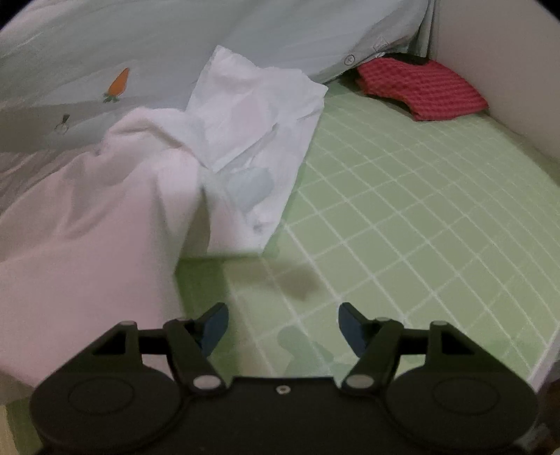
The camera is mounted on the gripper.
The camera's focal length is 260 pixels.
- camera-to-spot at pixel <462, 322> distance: 17.4 cm
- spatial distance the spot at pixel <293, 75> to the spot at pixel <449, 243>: 40.3 cm
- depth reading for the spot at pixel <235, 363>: 17.9 cm
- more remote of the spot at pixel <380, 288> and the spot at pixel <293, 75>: the spot at pixel <293, 75>
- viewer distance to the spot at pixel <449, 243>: 21.7 cm
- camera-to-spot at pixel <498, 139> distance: 33.0 cm
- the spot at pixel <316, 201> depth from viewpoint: 27.0 cm
